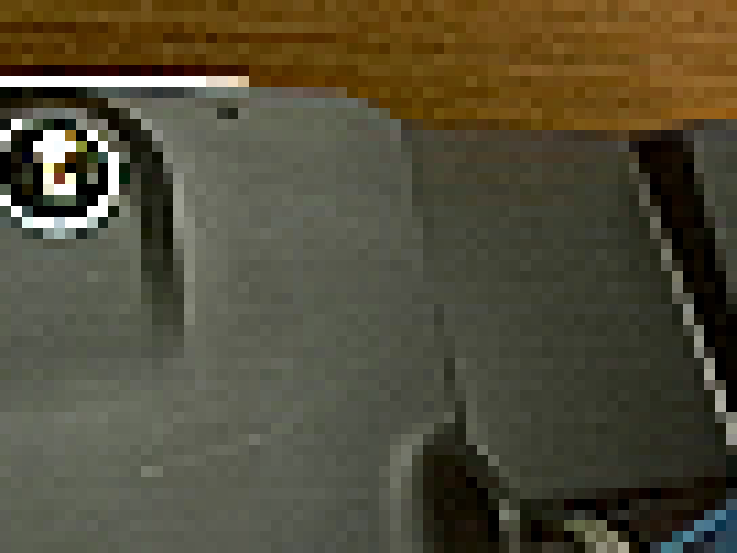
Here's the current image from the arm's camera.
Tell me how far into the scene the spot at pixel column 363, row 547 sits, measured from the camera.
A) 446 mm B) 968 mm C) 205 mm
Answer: A) 446 mm
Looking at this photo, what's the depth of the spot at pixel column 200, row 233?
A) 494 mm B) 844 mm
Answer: A) 494 mm
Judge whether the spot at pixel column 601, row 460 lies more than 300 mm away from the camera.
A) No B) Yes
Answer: B) Yes
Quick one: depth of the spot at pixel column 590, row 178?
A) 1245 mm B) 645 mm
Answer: B) 645 mm
